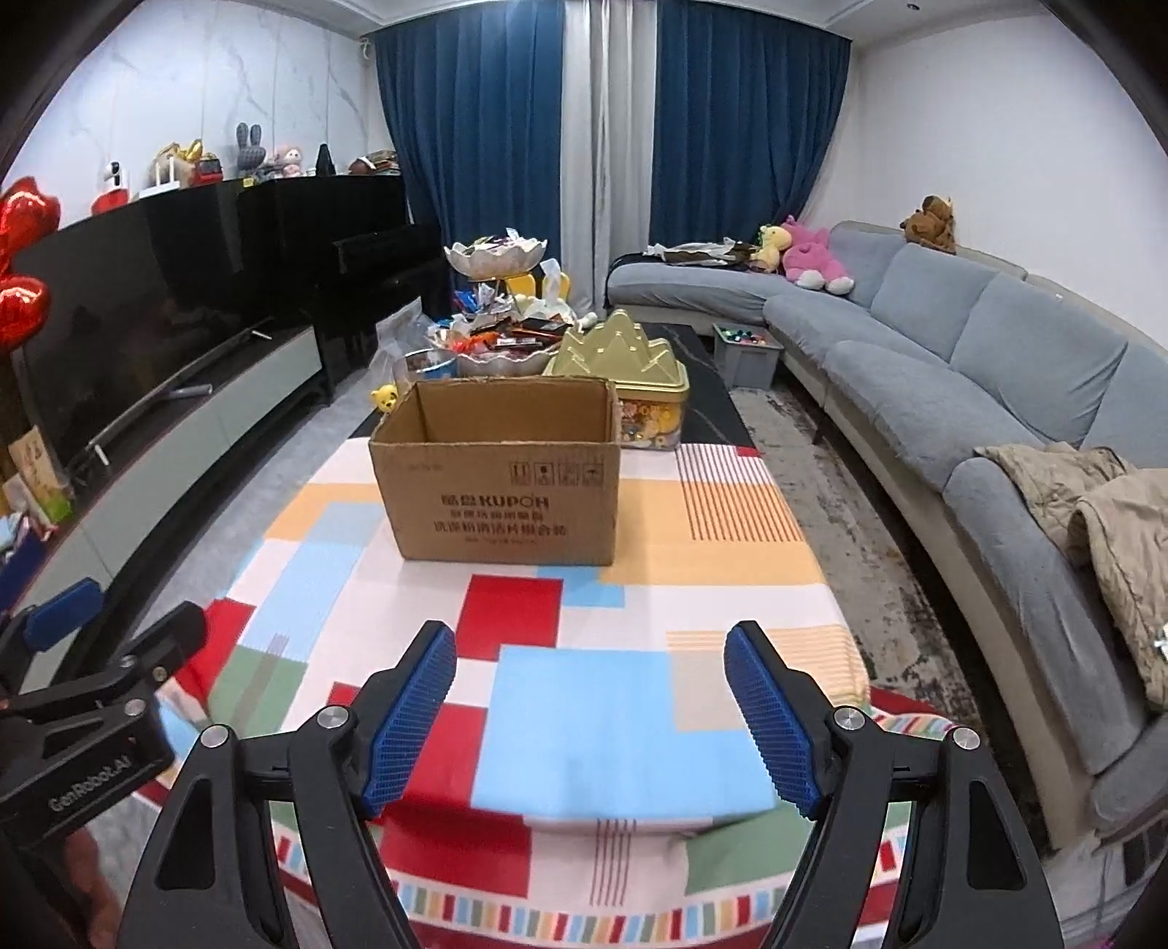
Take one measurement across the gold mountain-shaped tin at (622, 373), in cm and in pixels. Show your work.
Real size ≈ 21.8 cm
Edges: (571, 327), (682, 428)
Size in the image = √((682 − 571)² + (428 − 327)²) = 150 px
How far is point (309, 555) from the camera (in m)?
0.465
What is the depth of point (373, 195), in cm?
192.9
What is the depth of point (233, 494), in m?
1.232
